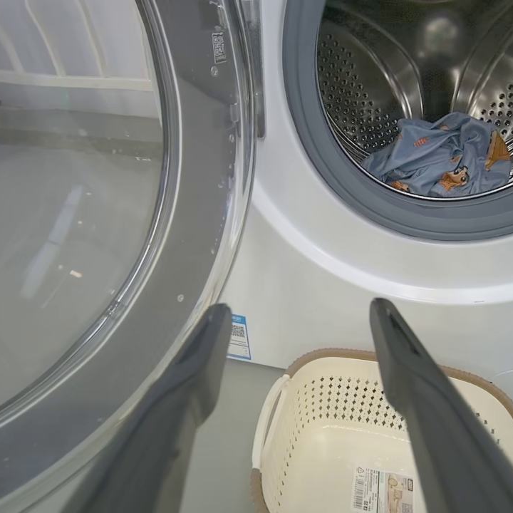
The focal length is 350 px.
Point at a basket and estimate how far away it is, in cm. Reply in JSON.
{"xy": [331, 447], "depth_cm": 48.3}
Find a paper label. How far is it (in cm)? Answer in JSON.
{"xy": [382, 489], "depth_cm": 44.1}
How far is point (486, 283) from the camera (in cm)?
39.8
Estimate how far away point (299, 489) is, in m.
0.439
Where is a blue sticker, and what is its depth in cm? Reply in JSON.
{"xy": [240, 350], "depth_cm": 55.3}
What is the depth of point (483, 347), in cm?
43.6
